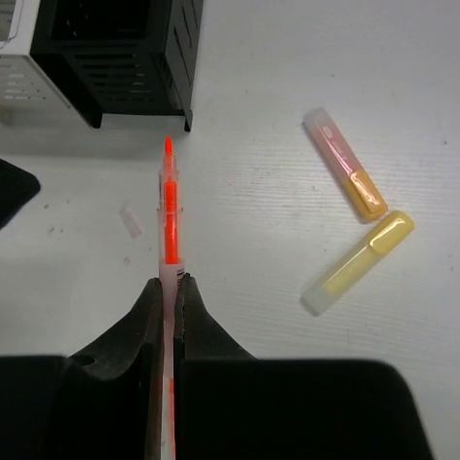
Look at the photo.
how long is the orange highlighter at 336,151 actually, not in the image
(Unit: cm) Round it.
12 cm
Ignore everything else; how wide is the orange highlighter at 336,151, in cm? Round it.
2 cm
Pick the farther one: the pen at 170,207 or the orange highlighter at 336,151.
The orange highlighter
